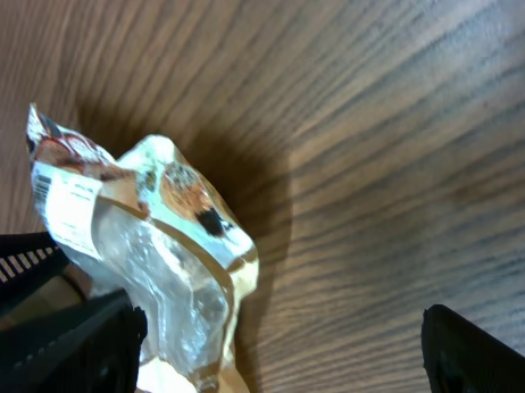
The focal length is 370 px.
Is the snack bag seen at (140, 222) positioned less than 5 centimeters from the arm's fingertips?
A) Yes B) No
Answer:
B
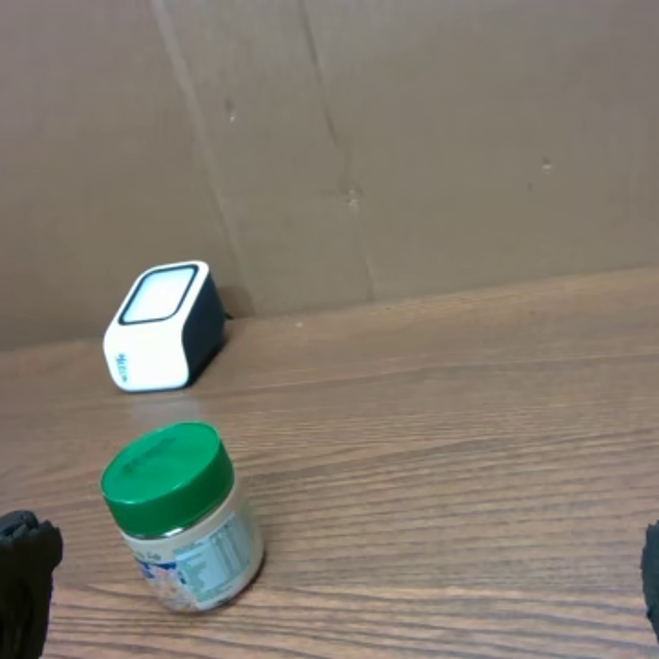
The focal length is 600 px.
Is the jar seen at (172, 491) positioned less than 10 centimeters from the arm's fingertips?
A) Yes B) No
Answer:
B
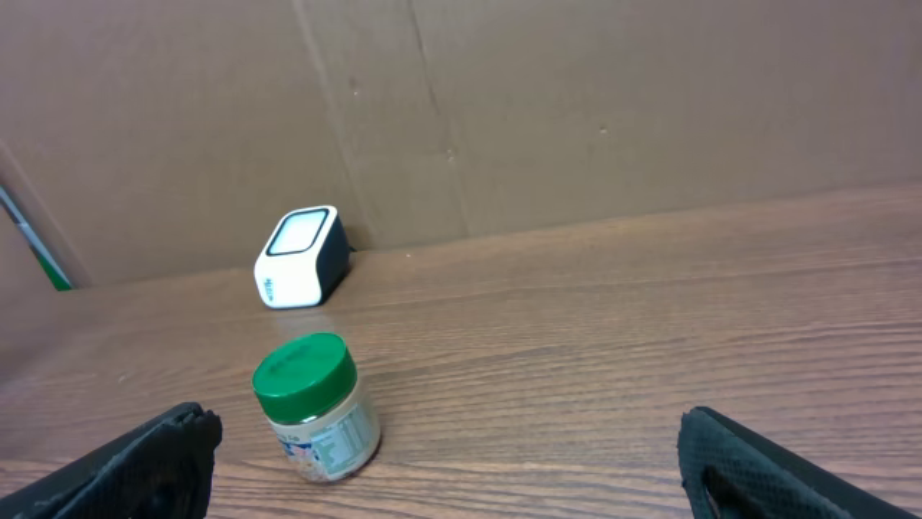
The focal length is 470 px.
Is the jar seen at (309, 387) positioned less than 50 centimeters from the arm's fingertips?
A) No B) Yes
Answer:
B
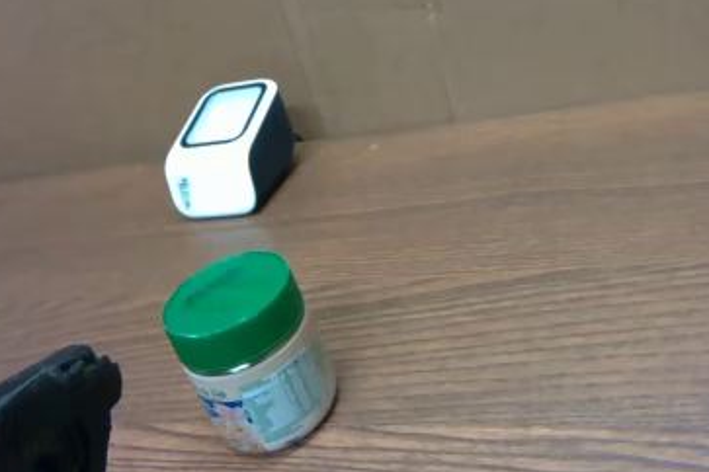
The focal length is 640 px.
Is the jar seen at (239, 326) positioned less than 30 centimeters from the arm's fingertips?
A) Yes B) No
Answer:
A
